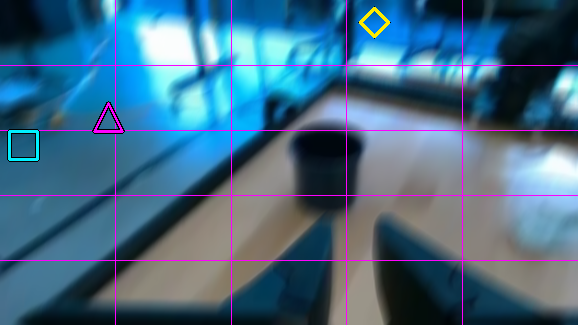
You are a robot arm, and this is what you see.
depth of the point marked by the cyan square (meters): 2.2
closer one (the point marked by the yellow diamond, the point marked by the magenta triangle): point marked by the magenta triangle
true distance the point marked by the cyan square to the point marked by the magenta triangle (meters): 0.5
